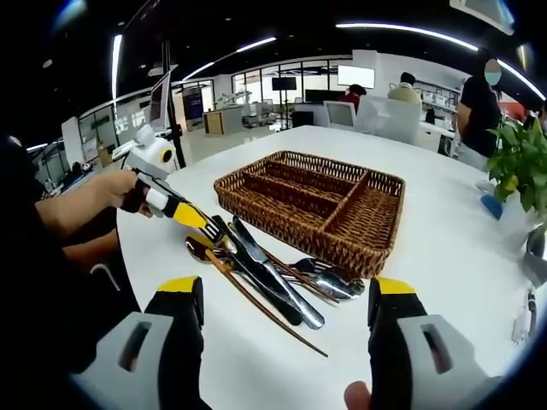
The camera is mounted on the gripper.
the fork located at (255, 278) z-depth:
9 inches
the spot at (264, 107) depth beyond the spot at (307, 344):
191 inches
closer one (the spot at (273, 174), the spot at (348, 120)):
the spot at (273, 174)
